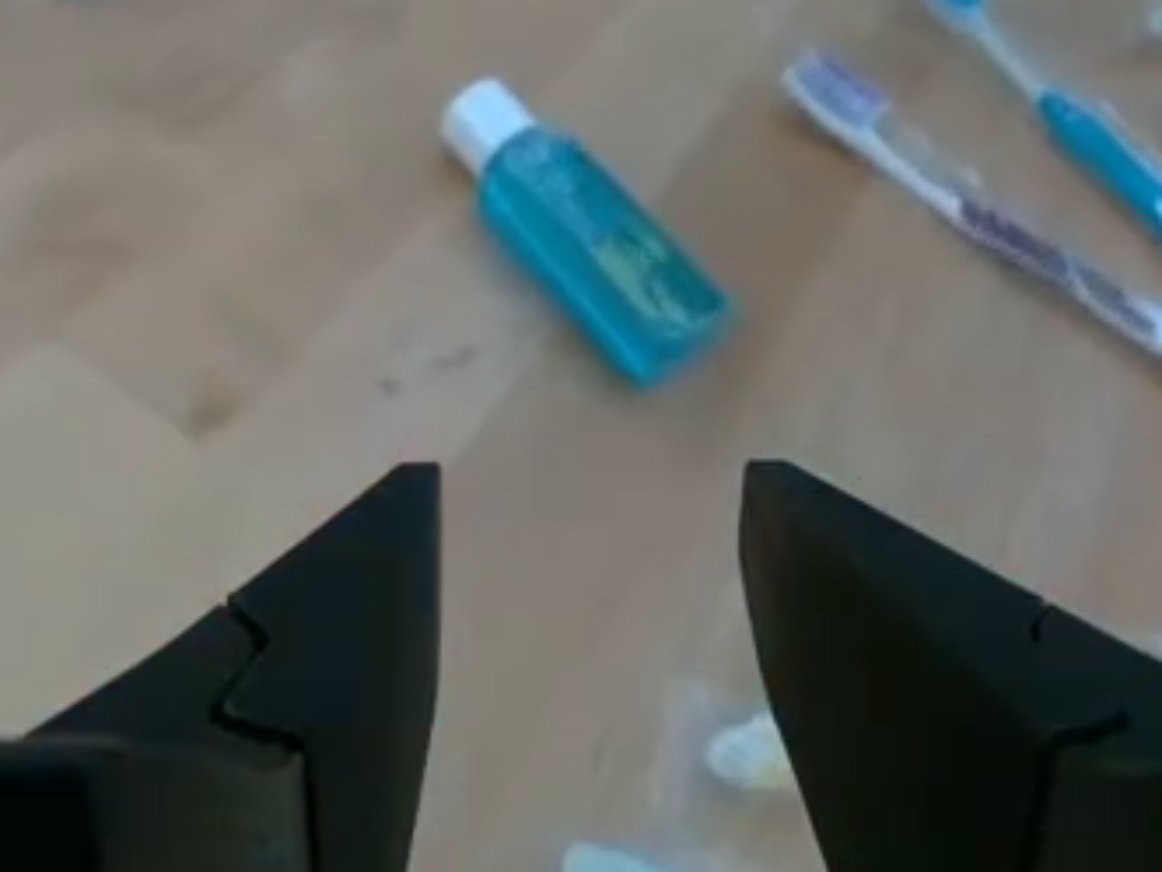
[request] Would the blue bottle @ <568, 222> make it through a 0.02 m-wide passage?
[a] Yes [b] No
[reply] b
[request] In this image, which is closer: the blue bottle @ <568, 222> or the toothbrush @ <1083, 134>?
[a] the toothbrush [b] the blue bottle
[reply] b
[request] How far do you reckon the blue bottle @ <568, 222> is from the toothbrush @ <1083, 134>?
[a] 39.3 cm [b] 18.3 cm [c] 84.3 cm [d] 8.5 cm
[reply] b
